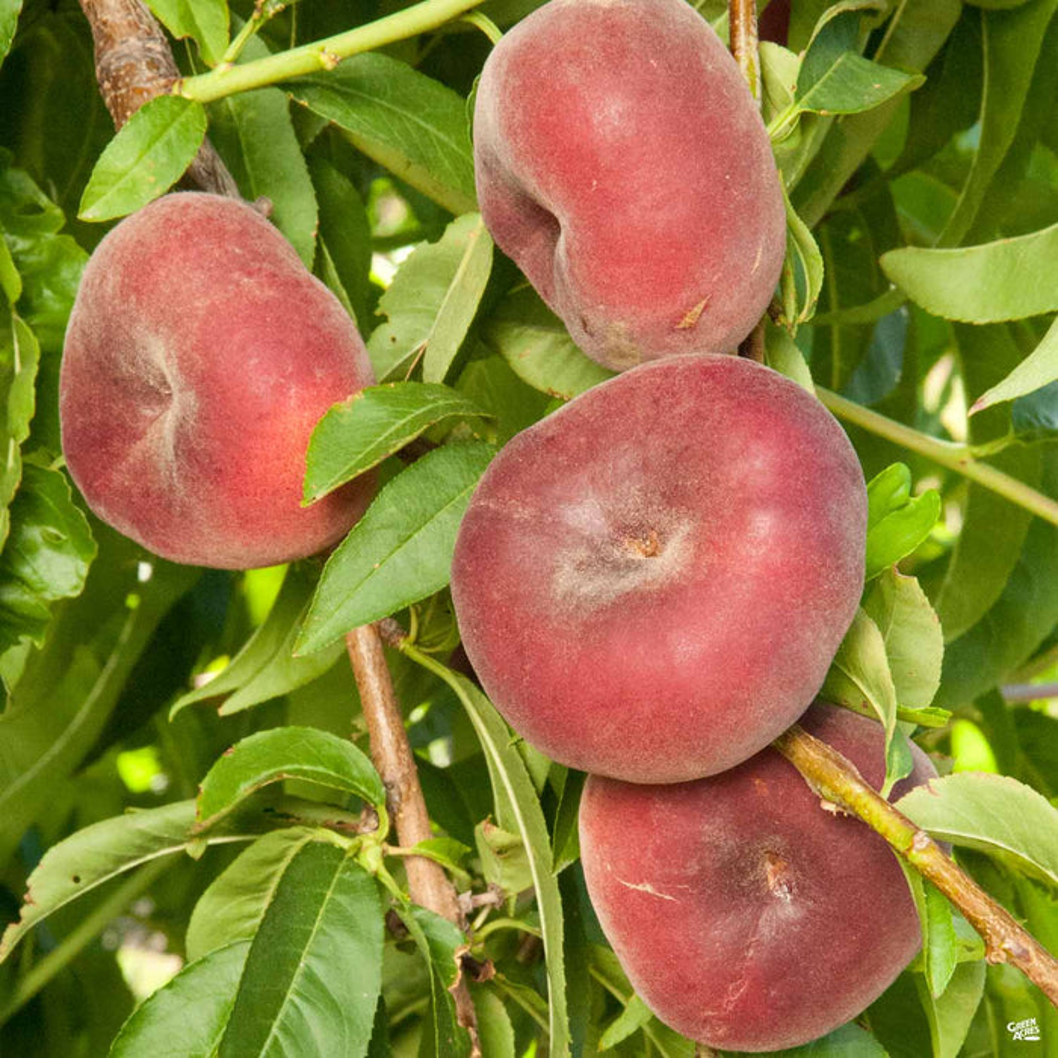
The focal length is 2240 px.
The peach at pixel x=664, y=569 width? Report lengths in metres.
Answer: 0.068 metres
